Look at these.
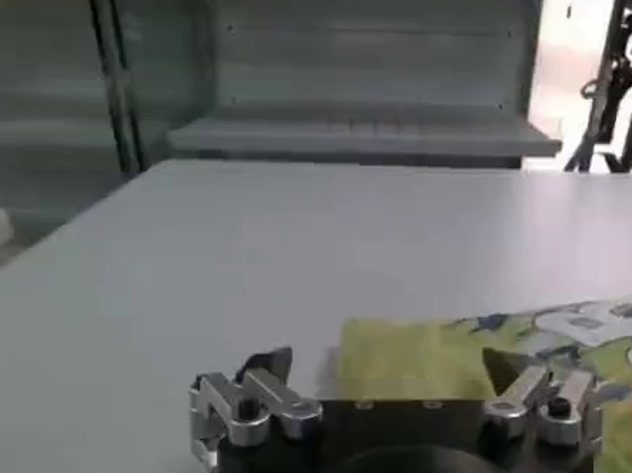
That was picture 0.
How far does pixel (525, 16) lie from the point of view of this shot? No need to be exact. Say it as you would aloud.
One hundred twenty-three centimetres.
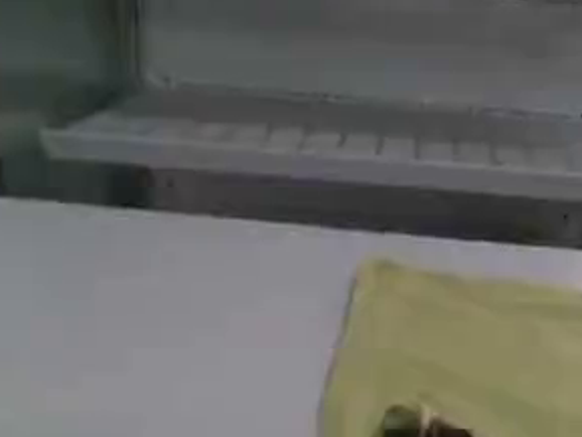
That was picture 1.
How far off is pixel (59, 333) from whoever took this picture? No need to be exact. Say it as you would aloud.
Thirty-seven centimetres.
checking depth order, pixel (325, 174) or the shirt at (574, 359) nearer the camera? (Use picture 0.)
The shirt at (574, 359).
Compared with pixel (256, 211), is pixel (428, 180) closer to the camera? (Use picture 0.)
No.
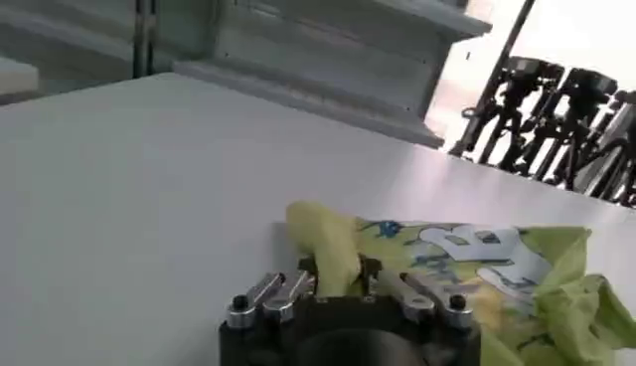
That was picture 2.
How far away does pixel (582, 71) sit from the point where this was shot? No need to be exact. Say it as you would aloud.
One hundred twelve centimetres.
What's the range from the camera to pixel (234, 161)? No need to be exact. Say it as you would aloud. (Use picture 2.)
Thirty-four centimetres.
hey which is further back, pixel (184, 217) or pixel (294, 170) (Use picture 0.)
Pixel (294, 170).
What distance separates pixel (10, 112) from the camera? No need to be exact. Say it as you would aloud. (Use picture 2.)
Thirty centimetres.
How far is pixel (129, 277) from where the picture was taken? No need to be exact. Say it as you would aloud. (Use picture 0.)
Thirty-eight centimetres.
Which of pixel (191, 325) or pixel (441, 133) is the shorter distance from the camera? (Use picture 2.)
Pixel (191, 325).
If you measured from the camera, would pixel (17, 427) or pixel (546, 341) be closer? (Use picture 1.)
Pixel (17, 427).
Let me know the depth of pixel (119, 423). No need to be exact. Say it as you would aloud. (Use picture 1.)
Thirty centimetres.
